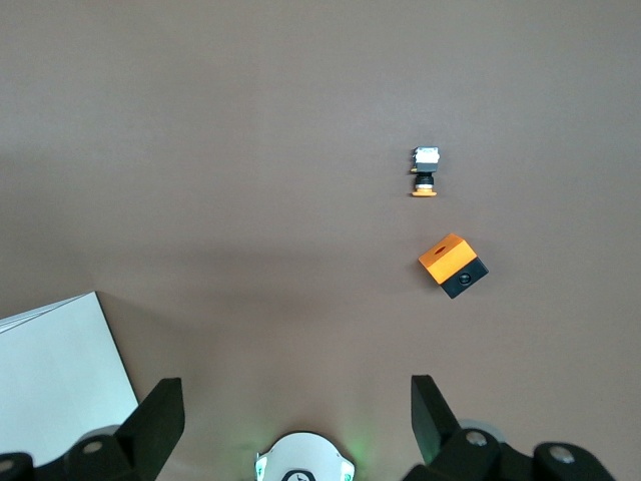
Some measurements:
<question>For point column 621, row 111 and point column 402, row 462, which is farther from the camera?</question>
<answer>Point column 402, row 462.</answer>
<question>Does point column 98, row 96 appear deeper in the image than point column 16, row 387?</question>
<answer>Yes.</answer>
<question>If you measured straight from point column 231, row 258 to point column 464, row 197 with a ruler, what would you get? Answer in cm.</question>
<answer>Approximately 40.8 cm.</answer>
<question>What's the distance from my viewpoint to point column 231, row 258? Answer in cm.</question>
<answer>Approximately 68.0 cm.</answer>
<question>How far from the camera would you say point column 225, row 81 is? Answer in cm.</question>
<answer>Approximately 63.1 cm.</answer>
